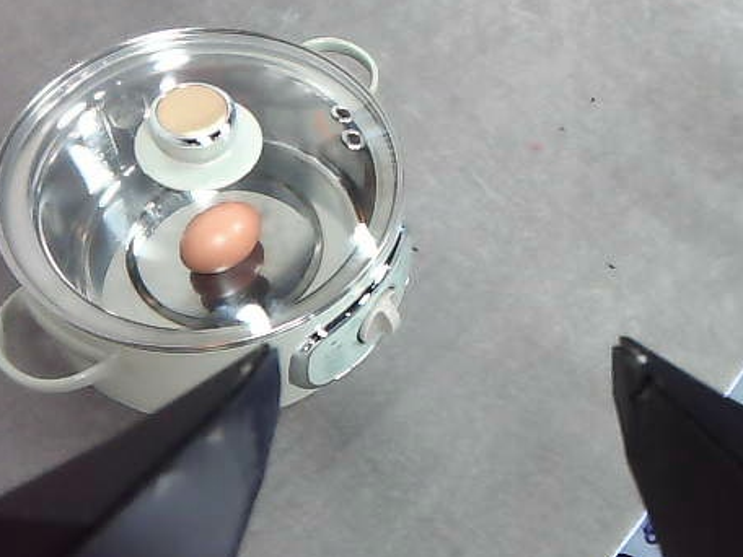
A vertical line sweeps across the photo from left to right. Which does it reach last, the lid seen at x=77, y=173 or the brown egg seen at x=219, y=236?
the brown egg
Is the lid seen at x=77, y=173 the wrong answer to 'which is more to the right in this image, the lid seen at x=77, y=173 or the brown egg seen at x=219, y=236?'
yes
